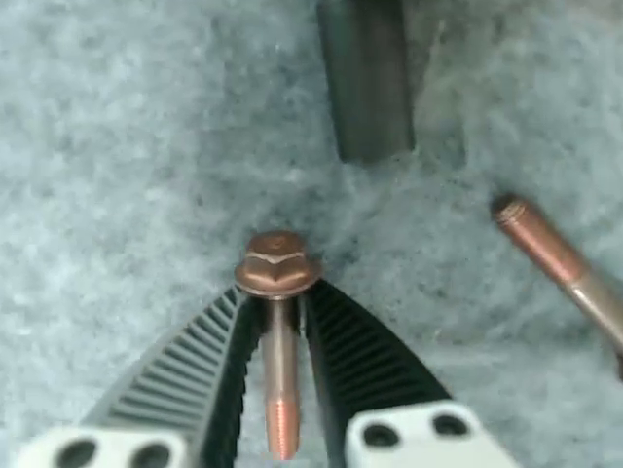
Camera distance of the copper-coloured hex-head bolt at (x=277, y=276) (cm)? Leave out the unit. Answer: 10.9
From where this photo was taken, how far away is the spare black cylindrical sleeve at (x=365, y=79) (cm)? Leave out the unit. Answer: 9.7
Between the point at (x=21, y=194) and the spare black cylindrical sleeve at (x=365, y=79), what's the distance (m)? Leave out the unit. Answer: 0.093
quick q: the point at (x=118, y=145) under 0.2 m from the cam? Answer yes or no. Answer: yes
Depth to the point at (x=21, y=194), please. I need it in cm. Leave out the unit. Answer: 11.6
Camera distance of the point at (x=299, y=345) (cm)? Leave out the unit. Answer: 12.7
